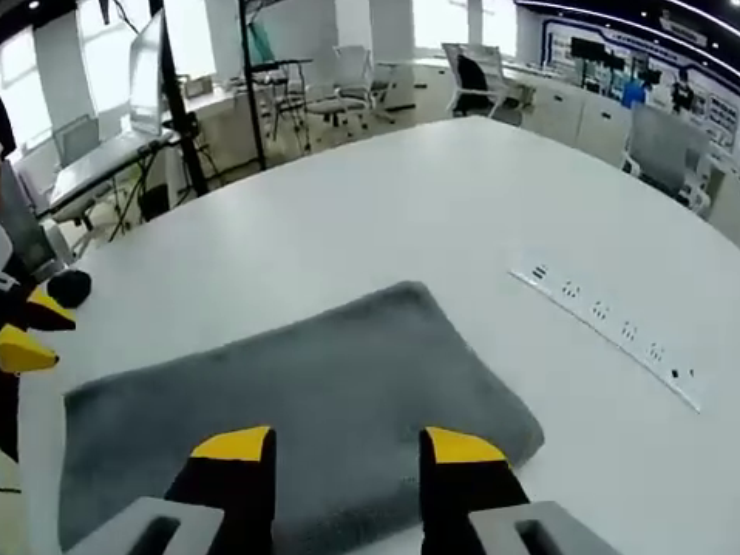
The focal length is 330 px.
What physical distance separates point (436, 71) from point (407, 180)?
3.163m

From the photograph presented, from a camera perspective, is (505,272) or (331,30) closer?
(505,272)

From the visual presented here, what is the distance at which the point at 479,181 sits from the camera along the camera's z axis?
0.510 metres

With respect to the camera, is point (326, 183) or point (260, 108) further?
point (260, 108)

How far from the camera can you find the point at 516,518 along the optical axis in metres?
0.051

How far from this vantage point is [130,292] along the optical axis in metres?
0.328

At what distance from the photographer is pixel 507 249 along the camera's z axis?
36.6 centimetres

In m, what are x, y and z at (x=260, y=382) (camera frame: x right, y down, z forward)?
(-0.081, 0.078, 0.224)

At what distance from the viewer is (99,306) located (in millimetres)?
310

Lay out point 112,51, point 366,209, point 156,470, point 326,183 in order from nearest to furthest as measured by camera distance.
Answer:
point 156,470
point 366,209
point 326,183
point 112,51

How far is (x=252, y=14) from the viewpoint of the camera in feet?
4.037

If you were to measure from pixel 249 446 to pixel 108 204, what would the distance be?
131.72 inches

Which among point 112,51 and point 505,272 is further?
point 112,51

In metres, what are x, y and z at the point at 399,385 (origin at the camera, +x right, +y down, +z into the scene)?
(0.022, 0.075, 0.219)

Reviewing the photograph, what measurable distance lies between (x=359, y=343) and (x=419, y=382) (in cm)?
5.7

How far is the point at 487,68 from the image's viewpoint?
212.0 cm

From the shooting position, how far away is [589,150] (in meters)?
1.915

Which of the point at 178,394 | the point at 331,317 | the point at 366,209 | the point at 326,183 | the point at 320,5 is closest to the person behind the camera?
the point at 178,394

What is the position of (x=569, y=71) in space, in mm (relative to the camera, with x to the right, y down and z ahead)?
(3614, -3595, 4078)

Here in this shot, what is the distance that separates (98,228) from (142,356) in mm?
2587

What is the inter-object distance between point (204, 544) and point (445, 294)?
294 millimetres

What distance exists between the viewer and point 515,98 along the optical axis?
7.648 ft

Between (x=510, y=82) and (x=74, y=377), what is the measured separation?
3.088 m
